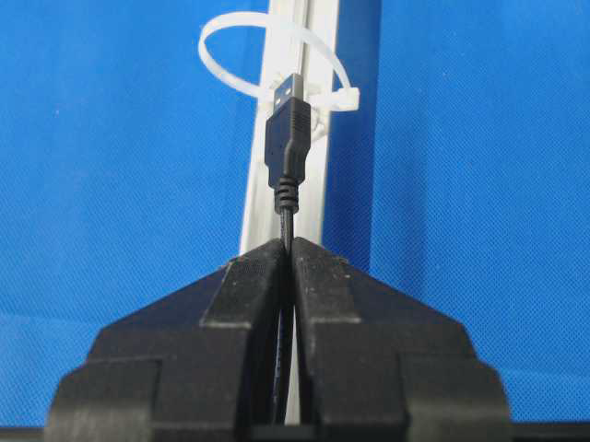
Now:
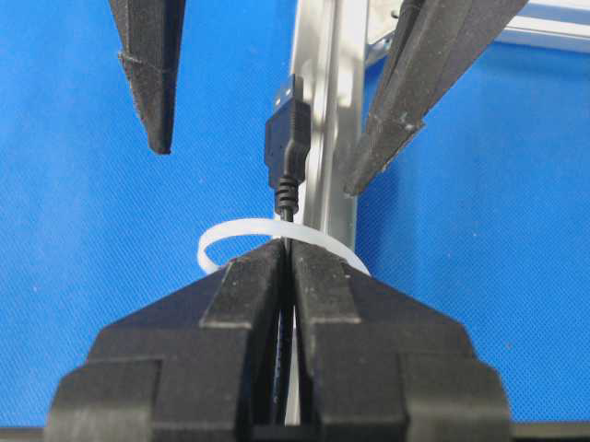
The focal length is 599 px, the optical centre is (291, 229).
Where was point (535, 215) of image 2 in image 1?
[499, 60]
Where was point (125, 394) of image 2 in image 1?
on the gripper
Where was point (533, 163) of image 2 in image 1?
[499, 17]
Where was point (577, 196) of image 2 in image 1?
[537, 44]
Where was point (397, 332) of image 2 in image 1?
on the gripper
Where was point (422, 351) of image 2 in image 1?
on the gripper
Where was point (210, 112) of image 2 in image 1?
out of view
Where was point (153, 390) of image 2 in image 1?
on the gripper
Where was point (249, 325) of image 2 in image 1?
on the gripper
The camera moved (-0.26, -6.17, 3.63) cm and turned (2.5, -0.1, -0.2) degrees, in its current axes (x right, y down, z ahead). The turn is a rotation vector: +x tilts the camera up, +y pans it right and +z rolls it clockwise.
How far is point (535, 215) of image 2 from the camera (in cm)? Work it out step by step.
Match in image 1: (499, 60)
Lens distortion: small
Corrected for the turn = (499, 60) rotated by (-2.5, 0.1, 0.2) degrees = (498, 89)
Disparity in y = 89 - 215 = -126 px
Pixels from centre = 89 - 229 = -140 px
Depth = (focal length · move down - pixels from centre · move ahead) / disparity = (599 · (-6.17) - (-140) · 3.63) / (-126) = (-3695.83 - (-508.2)) / (-126) = -3187.63 / (-126) = 25.3 cm
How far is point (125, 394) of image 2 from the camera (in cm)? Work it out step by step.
Match in image 1: it moves with the camera, so can't triangulate
Estimated depth ≈ 7.6 cm
